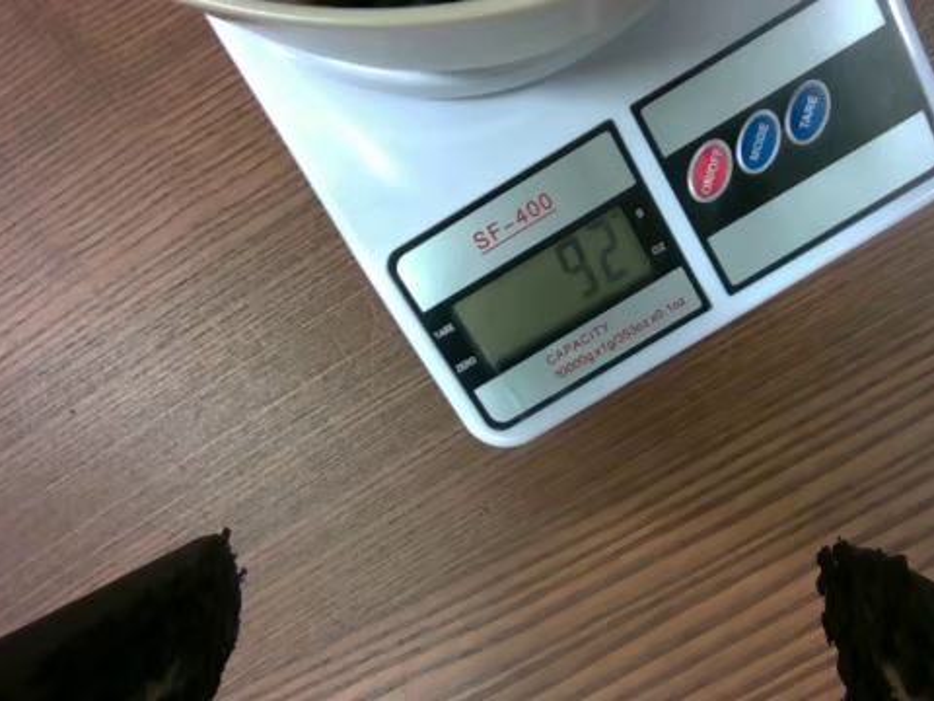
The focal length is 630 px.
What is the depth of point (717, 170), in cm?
16.1
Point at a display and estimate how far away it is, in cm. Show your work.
Pixel: (594, 265)
Opposite edges: (473, 339), (637, 239)
Apparent span = sqrt((637 - 473)^2 + (339 - 239)^2) = 192 px
Physical span ≈ 5.0 cm
Distance = focal length * physical span / apparent span = 630 * 5.0 / 192 = 16.4 cm
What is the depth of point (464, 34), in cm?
8.7
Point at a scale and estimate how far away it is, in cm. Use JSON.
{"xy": [580, 213], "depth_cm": 16.1}
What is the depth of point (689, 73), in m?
0.16
